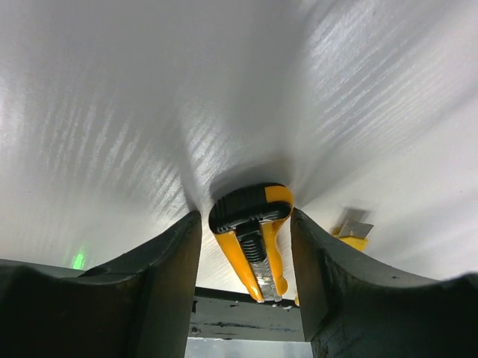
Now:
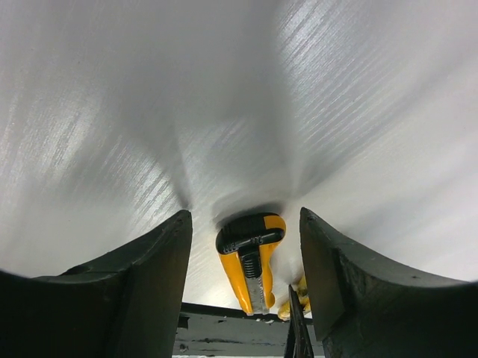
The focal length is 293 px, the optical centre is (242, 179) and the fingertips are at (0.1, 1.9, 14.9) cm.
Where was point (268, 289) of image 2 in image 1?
[278, 274]
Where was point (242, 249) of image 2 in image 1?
[239, 228]
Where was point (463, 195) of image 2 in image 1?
out of view
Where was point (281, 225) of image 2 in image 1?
[288, 198]
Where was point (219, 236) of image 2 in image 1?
[212, 213]
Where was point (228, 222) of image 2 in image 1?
[222, 196]
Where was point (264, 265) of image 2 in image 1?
[268, 246]
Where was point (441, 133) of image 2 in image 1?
out of view
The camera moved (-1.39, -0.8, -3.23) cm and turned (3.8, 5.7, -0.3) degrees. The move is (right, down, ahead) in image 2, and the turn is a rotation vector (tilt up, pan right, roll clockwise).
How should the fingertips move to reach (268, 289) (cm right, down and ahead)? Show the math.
In image 1: (278, 274)
Lens distortion: small
Without the rotation = (278, 274) rotated by (-3.8, -5.7, 0.3) degrees = (249, 295)
Parallax in x = 249 - 268 = -19 px
Pixels from centre = 249 - 242 = 7 px
Depth = (focal length × move right - pixels from centre × move ahead) / parallax = (293 × (-1.39) - 7 × (-3.23)) / (-19) = (-407.27 - (-22.61)) / (-19) = -384.66 / (-19) = 20.2 cm
Right of the camera = (x - centre x) × depth / focal length = (268 - 242) × 20.2 / 293 = 1.8 cm
Down from the camera = (y - centre y) × depth / focal length = (289 - 179) × 20.2 / 293 = 7.6 cm
From the fingertips = (right, down, depth) - fingertips = (1.8, 7.6, 20.2) - (0.1, 1.9, 14.9) = (1.7, 5.7, 5.3) cm
Between the fingers? no
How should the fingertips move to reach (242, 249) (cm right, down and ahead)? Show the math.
In image 1: (239, 228)
Lens distortion: small
Without the rotation = (239, 228) rotated by (-3.8, -5.7, 0.3) degrees = (209, 249)
Parallax in x = 209 - 242 = -33 px
Pixels from centre = 209 - 242 = -33 px
Depth = (focal length × move right - pixels from centre × move ahead) / parallax = (293 × (-1.39) - (-33) × (-3.23)) / (-33) = (-407.27 - 106.59) / (-33) = -513.86 / (-33) = 15.6 cm
Right of the camera = (x - centre x) × depth / focal length = (242 - 242) × 15.6 / 293 = 0.0 cm
Down from the camera = (y - centre y) × depth / focal length = (249 - 179) × 15.6 / 293 = 3.7 cm
From the fingertips = (right, down, depth) - fingertips = (0.0, 3.7, 15.6) - (0.1, 1.9, 14.9) = (-0.1, 1.8, 0.7) cm
Between the fingers? maybe
